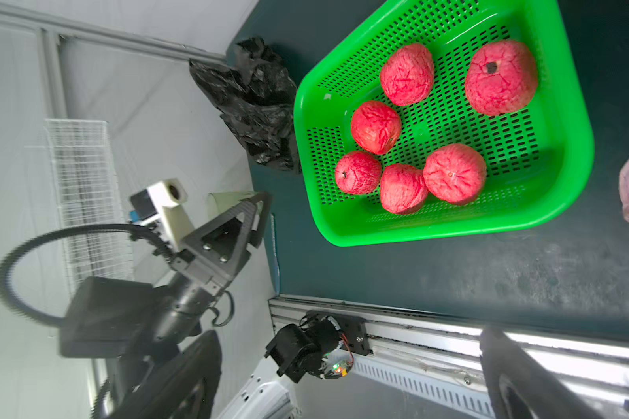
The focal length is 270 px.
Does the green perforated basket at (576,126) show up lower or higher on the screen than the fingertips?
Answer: higher
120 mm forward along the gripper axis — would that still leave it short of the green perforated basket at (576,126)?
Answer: yes
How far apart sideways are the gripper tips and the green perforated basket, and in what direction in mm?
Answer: right: 187 mm
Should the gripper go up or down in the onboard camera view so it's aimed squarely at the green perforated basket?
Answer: up
